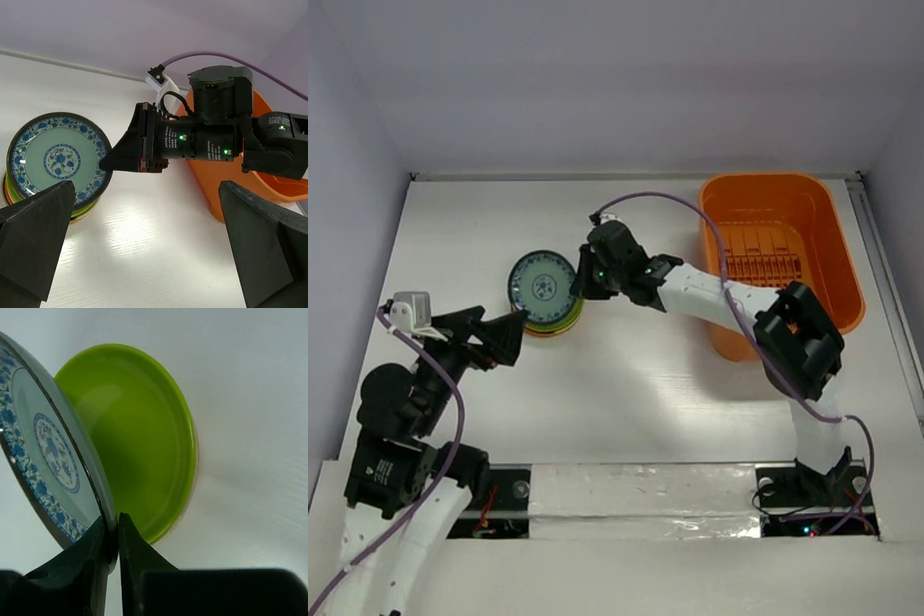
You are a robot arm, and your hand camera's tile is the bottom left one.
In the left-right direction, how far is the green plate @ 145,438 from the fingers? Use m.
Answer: Maybe 0.022 m right.
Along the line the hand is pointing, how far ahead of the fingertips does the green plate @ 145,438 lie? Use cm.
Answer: 8.7 cm along the approach axis.
